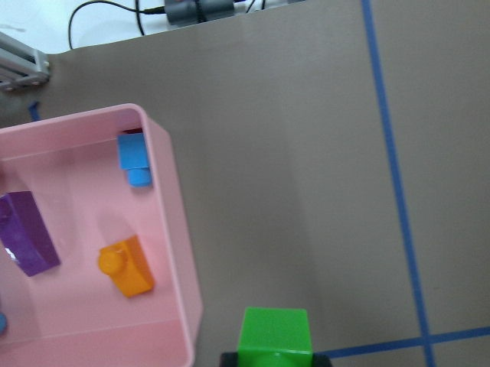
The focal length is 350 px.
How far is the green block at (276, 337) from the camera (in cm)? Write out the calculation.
Physical size ~ 3.0 cm
Endpoints: (240, 337), (309, 337)
Size in the image = 309 - 240 = 69 px
Distance = focal length * physical size / size in the image = 350 * 3.0 / 69 = 15.2 cm
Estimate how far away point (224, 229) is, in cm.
41.0
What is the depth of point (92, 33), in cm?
52.4
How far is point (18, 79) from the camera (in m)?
0.397
